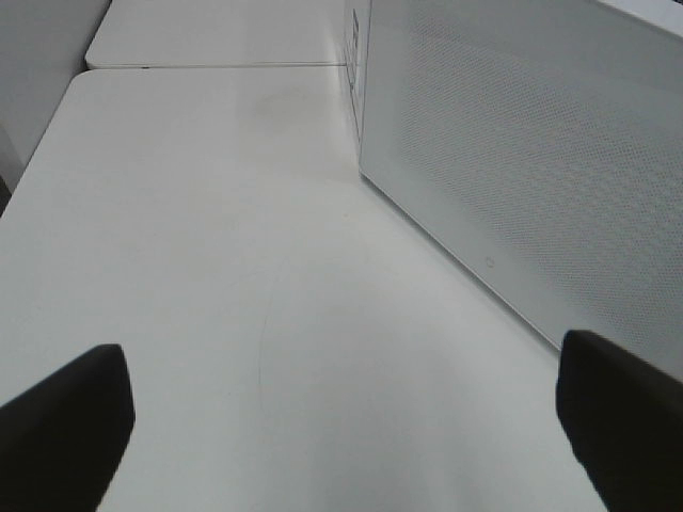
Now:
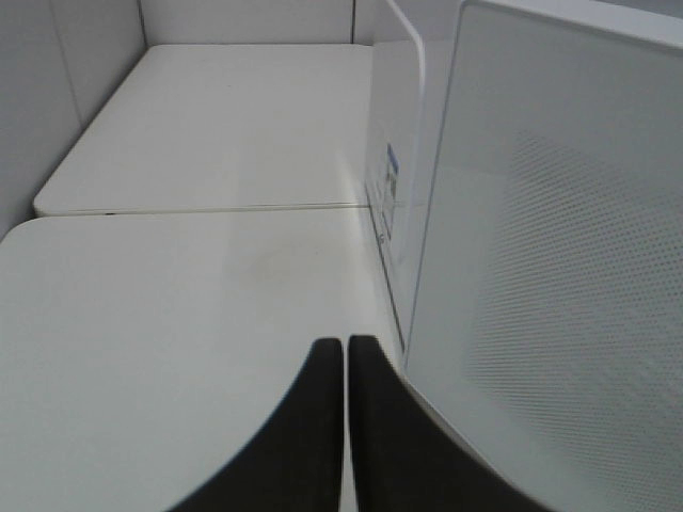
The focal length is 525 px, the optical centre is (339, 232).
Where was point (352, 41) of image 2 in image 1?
out of view
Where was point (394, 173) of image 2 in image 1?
[357, 31]
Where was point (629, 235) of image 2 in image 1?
[461, 55]
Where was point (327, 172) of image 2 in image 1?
[314, 37]
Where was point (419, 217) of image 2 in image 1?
[364, 56]
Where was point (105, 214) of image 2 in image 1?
[142, 68]
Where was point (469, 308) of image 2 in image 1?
[392, 115]
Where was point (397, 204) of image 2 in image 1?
[358, 54]
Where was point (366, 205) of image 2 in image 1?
[344, 64]
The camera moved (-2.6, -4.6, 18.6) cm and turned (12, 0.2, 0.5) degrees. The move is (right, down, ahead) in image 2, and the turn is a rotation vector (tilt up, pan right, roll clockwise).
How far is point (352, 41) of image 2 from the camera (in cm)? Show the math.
Same point in image 1: out of view, so can't triangulate
Depth by eye ≈ 104.5 cm
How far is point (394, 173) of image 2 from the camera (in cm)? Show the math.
Same point in image 1: (357, 31)
Lens distortion: small
Without the rotation = (357, 31) rotated by (-12, -0.2, -0.5) degrees = (353, 149)
Shift in x = 353 - 394 = -41 px
Pixels from centre = 353 - 339 = 14 px
Depth = (focal length · move right - pixels from centre · move ahead) / shift = (525 · (-2.6) - 14 · 18.6) / (-41) = (-1365 - 260.4) / (-41) = -1625.4 / (-41) = 39.6 cm
